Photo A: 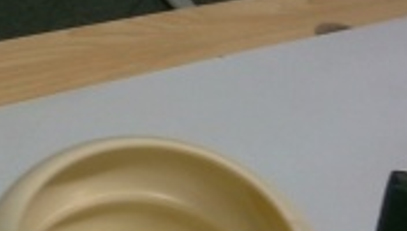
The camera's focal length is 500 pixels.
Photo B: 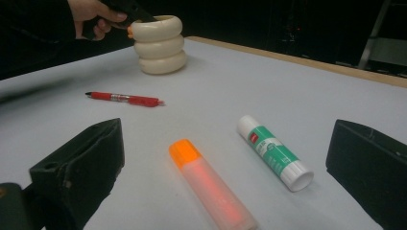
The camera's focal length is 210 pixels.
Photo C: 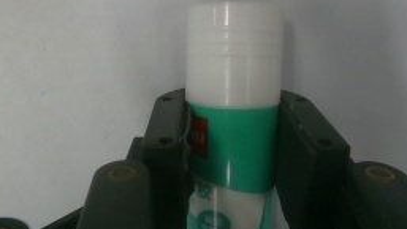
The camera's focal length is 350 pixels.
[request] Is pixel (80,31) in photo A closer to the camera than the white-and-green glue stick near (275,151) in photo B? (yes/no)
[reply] no
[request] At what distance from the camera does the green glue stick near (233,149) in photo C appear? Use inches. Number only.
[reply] 2.9
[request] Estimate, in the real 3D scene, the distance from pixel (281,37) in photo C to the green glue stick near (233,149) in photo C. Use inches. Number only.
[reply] 1.1
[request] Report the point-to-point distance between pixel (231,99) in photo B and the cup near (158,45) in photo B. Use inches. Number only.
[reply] 7.0
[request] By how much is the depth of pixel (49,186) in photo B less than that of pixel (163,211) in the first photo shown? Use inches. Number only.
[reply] 5.1
